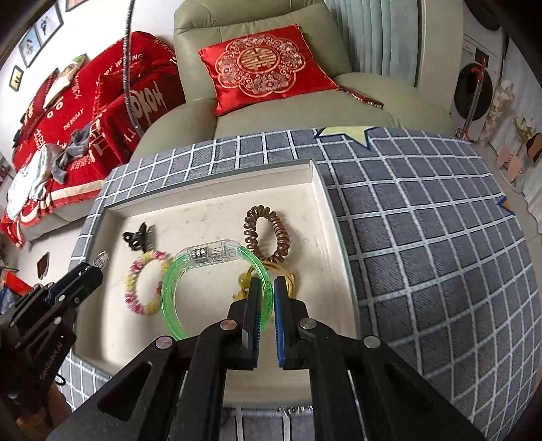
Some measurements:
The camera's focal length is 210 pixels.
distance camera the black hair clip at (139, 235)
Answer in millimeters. About 213 millimeters.
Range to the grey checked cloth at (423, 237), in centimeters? About 17.2 centimeters.
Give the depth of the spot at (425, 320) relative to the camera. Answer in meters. About 0.132 meters.
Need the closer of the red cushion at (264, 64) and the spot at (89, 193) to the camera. The red cushion at (264, 64).
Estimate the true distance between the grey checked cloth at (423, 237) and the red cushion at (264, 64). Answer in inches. About 27.0 inches.
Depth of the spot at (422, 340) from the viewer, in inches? About 4.9 inches.
